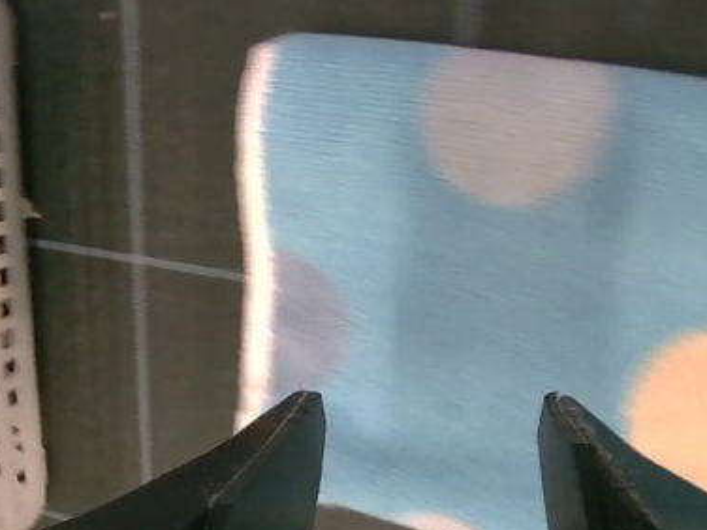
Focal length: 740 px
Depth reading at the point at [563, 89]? about 18 cm
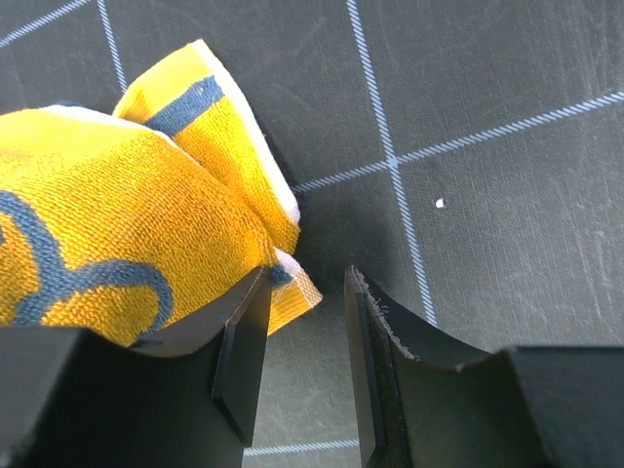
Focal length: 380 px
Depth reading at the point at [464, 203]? about 14 cm
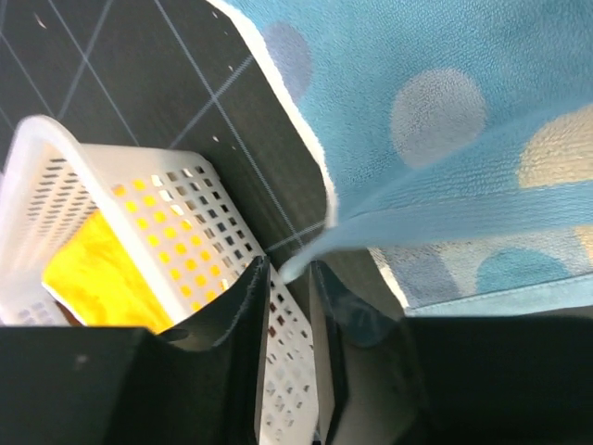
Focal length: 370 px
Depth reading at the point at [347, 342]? about 6 cm
